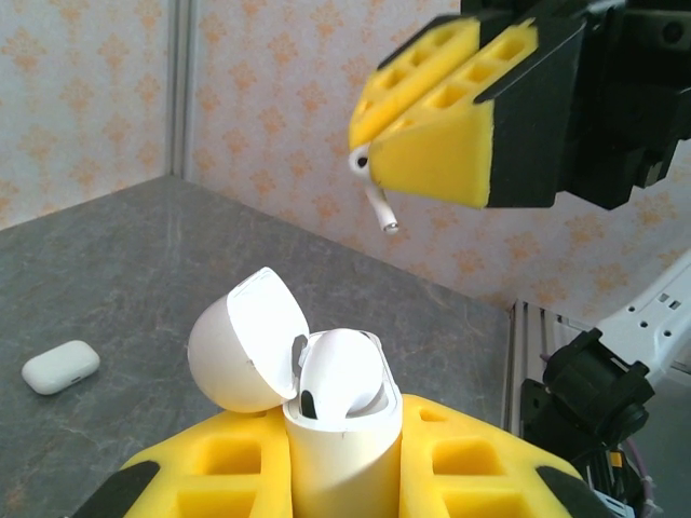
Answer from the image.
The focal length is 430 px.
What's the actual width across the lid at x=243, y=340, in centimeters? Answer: 2.0 cm
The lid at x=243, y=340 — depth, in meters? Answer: 0.066 m
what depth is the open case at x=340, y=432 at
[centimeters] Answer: 6.5 cm
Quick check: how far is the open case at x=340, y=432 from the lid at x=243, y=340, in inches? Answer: 0.8 in
